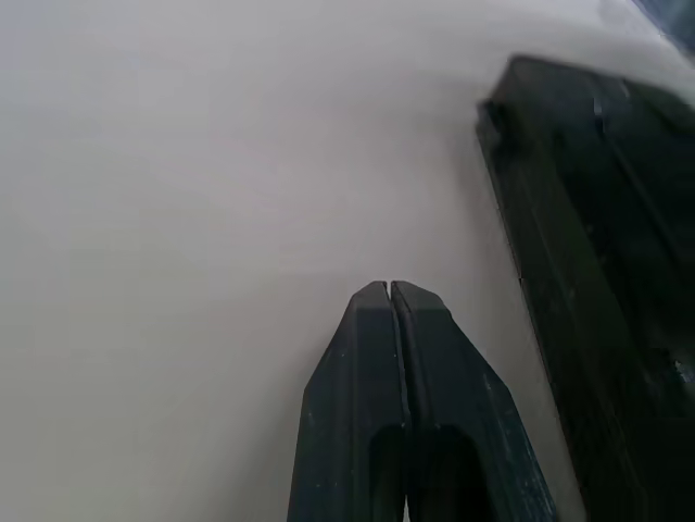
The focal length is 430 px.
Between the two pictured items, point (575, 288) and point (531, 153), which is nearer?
point (575, 288)

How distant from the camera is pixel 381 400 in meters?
0.061

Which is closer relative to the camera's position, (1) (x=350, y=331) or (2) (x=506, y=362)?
(1) (x=350, y=331)

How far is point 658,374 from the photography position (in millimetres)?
84

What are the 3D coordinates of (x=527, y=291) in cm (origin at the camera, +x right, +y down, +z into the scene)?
(5.0, 0.8, 11.9)

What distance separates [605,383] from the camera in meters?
0.087

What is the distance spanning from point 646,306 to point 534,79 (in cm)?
9.1

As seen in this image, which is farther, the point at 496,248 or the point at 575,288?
the point at 496,248

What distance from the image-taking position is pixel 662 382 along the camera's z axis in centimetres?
8.4

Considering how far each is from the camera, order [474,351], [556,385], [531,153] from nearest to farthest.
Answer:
[474,351]
[556,385]
[531,153]

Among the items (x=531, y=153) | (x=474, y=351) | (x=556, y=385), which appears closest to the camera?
(x=474, y=351)

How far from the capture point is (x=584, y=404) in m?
0.091

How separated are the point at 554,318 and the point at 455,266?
31mm

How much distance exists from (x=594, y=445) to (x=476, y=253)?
2.34 inches

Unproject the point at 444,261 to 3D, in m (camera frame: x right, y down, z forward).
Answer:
(0.028, -0.001, 0.124)

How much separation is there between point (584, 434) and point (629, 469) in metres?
0.011

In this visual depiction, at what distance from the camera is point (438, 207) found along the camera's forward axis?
138mm

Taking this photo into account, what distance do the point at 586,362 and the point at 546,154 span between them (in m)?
0.061

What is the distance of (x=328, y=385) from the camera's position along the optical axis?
0.065 m

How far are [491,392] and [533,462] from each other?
1.1 cm

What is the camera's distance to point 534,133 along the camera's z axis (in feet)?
0.426

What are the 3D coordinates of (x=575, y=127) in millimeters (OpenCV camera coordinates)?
(71, -43, 133)

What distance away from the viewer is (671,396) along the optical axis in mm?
82
